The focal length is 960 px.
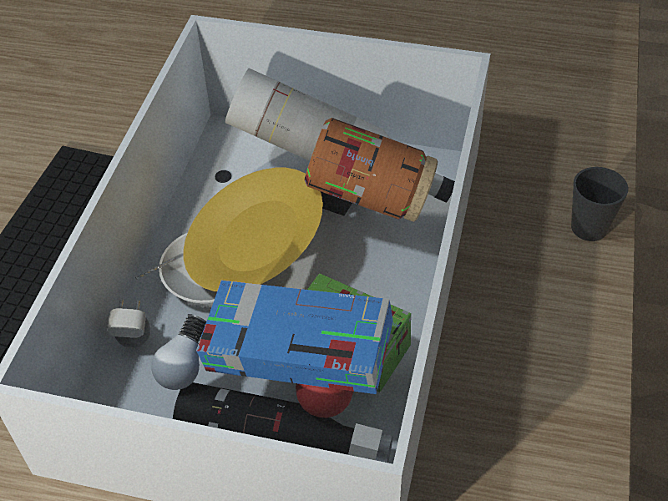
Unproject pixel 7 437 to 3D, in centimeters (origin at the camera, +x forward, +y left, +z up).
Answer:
(107.1, 36.4, -20.8)

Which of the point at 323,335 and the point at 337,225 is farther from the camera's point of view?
the point at 337,225

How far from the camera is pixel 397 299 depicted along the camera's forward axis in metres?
1.179

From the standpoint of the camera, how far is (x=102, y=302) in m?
1.126

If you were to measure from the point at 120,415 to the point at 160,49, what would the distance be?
78.2 centimetres

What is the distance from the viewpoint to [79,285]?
1.057m

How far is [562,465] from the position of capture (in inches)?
40.70

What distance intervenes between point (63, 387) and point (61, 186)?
34.4 cm

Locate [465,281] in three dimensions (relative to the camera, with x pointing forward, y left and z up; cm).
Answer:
(119.9, -16.4, -3.9)

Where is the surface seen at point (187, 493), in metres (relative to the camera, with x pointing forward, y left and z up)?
(0.981, 0.149, -0.247)

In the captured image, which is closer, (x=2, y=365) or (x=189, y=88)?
(x=2, y=365)

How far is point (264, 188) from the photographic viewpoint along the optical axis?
1.224m

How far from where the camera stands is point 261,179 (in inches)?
48.36

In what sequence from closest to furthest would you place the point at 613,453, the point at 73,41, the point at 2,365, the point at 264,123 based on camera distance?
the point at 2,365, the point at 613,453, the point at 264,123, the point at 73,41

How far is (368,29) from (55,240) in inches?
24.06

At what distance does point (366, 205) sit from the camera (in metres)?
1.136

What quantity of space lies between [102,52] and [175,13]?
0.143 m

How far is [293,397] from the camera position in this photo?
1.092 m

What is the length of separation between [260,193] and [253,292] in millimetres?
247

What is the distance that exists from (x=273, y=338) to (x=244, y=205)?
302 mm

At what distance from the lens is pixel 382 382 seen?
1.045 m

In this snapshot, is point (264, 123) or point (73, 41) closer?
point (264, 123)

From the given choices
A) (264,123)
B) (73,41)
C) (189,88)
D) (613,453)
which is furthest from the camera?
(73,41)
